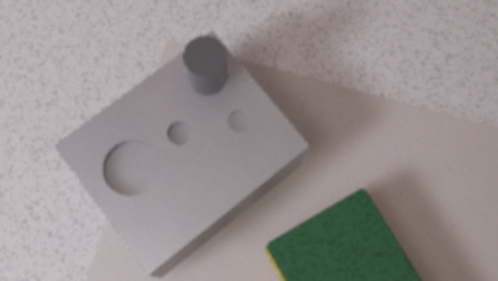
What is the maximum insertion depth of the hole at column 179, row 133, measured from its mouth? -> approximately 0.7 cm
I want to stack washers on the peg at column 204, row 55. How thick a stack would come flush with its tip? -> approximately 3.7 cm
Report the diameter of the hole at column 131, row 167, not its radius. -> approximately 3.4 cm
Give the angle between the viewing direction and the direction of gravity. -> approximately 13 degrees
